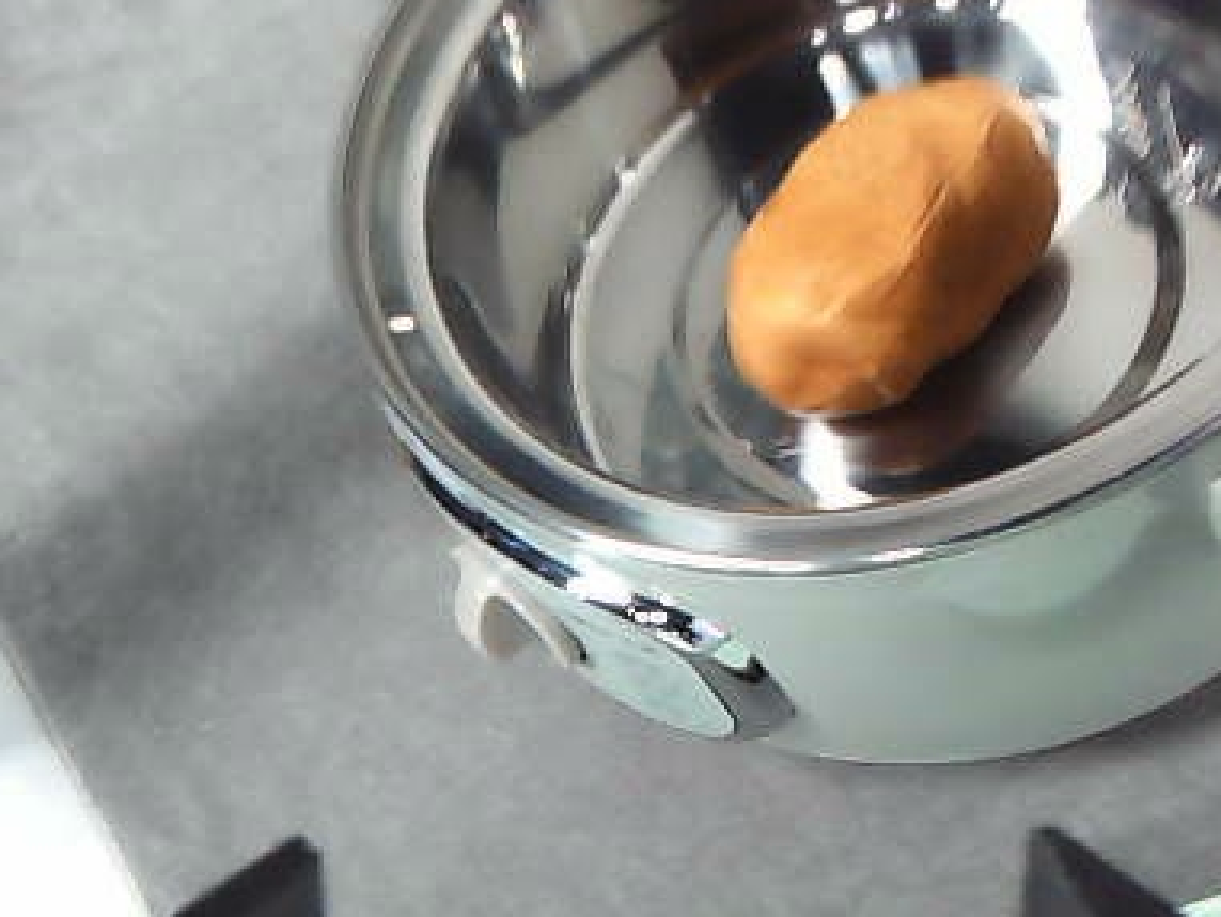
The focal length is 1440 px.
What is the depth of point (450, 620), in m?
0.44
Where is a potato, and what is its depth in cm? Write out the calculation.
Position in the image: (908, 219)
Opposite edges: (751, 383), (1027, 106)
Apparent size = sqrt((1027 - 751)^2 + (383 - 106)^2) = 391 px
Real size ≈ 9.1 cm
Depth = focal length * real size / apparent size = 1440 * 9.1 / 391 = 33.5 cm
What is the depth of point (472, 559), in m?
0.32
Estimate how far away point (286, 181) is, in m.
0.55
